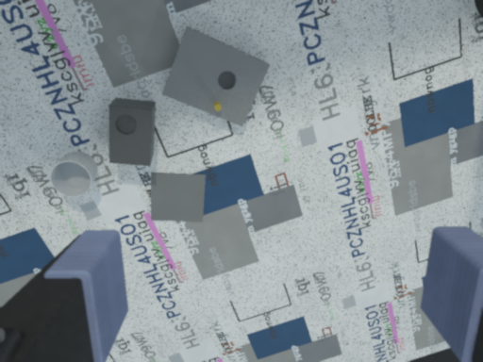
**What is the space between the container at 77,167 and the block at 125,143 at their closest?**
0.029 metres

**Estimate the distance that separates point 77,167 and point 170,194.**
0.118 metres

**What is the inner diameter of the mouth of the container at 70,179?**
0.044 metres

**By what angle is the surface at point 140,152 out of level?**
0°

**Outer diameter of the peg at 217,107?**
0.008 metres

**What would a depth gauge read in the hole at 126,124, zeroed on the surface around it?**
0.006 metres

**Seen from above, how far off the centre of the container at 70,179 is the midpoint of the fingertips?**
0.204 metres

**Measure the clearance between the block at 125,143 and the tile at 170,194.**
0.024 metres

